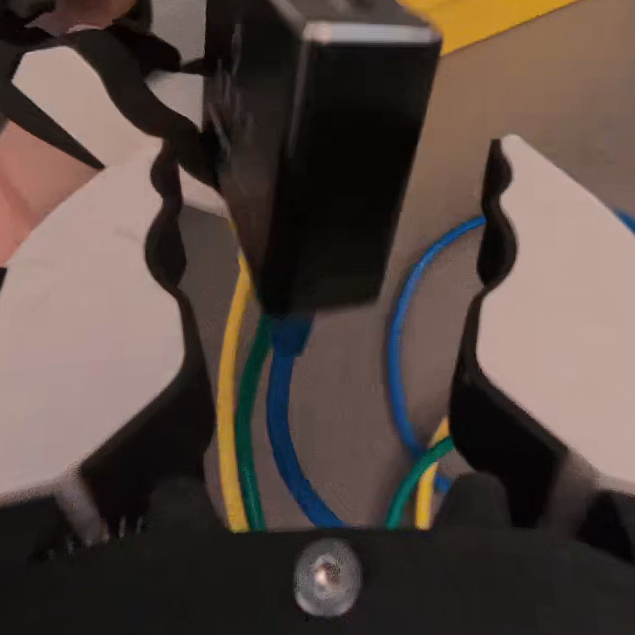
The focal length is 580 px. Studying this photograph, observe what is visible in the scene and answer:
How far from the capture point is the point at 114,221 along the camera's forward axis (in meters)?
0.099

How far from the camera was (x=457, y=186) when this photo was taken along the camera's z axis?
367 millimetres

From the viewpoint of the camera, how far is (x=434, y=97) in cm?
40.3

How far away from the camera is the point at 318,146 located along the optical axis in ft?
0.324

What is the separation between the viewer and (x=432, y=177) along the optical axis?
378 mm

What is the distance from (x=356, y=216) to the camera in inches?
4.39

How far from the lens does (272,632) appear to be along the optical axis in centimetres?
5.5

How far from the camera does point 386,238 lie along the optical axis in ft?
0.386
